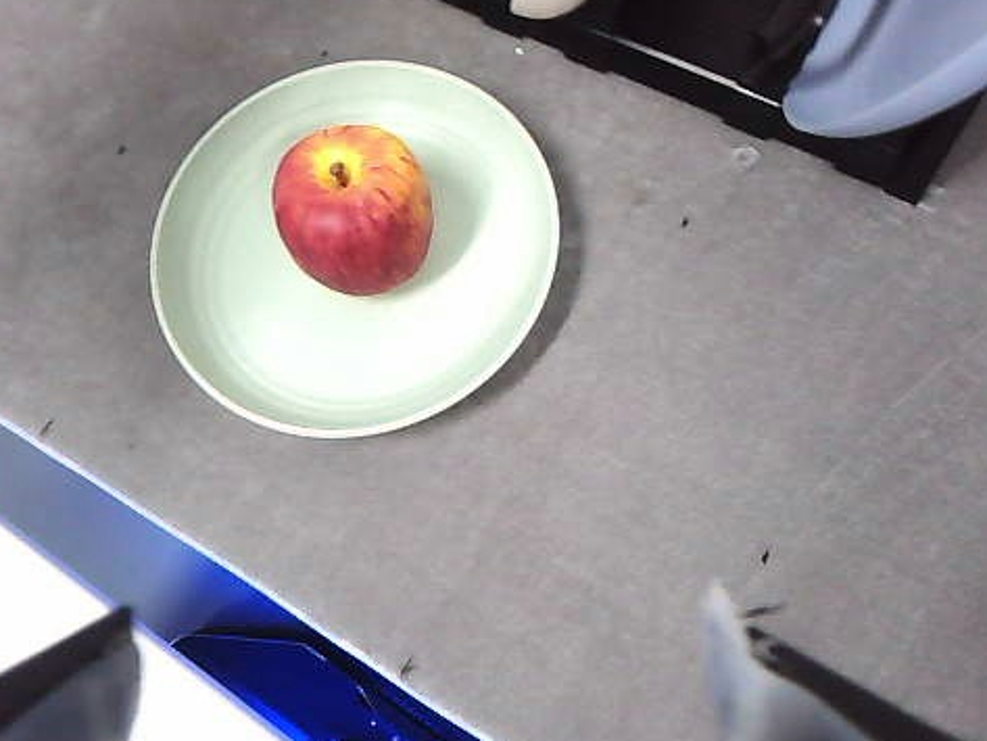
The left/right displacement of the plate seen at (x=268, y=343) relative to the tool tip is 3.1 in left.
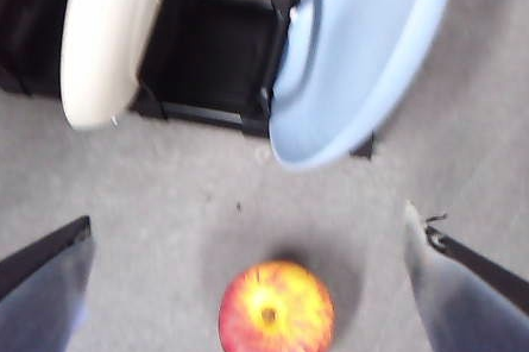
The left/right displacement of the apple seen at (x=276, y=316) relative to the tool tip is 0.6 in right.
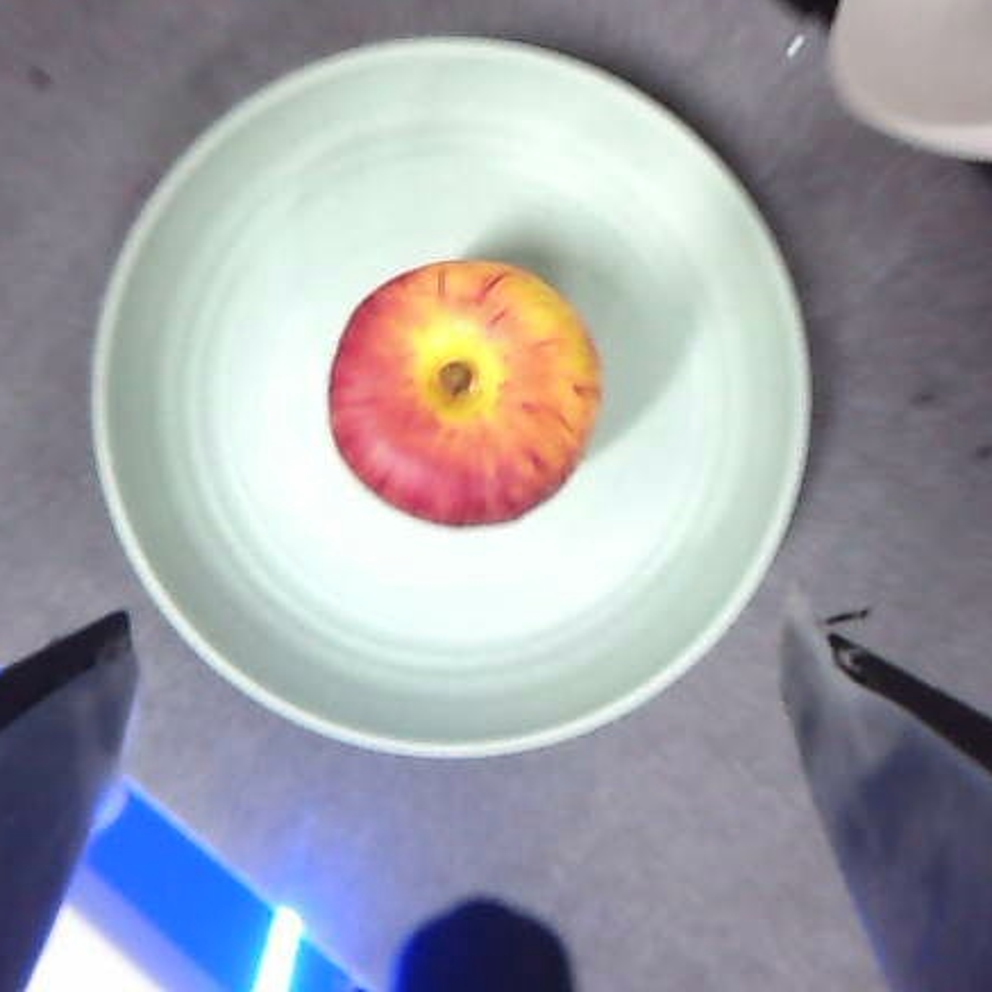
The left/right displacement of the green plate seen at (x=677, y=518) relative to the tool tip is 2.5 in right.
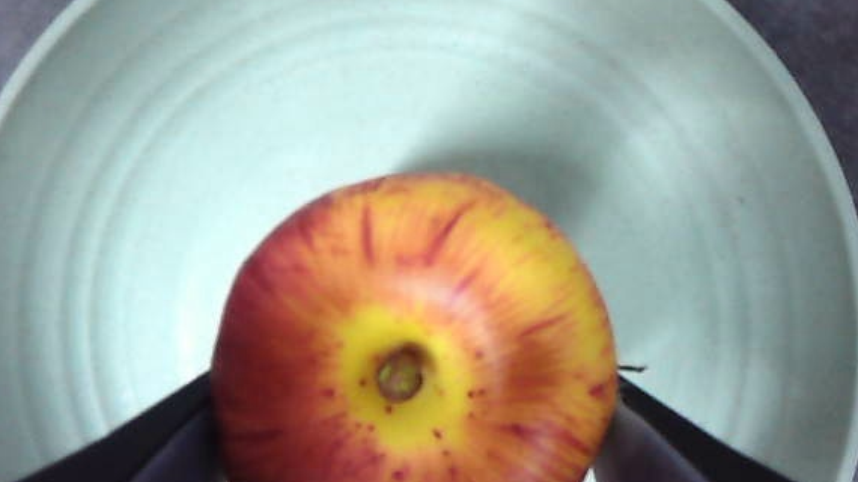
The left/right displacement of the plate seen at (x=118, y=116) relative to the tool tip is 2.7 in left.
